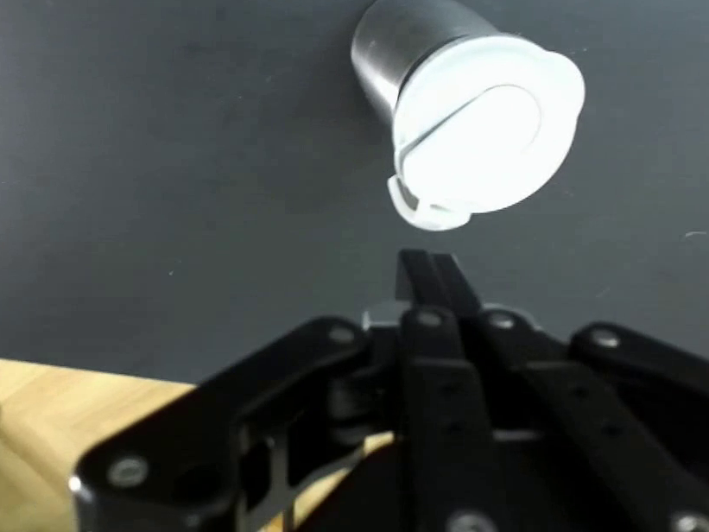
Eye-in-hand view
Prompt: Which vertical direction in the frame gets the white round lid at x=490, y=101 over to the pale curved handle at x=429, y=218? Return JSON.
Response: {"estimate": "down"}

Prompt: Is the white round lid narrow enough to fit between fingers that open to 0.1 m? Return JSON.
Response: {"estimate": true}

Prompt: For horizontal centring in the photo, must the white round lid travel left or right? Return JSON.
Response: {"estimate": "left"}

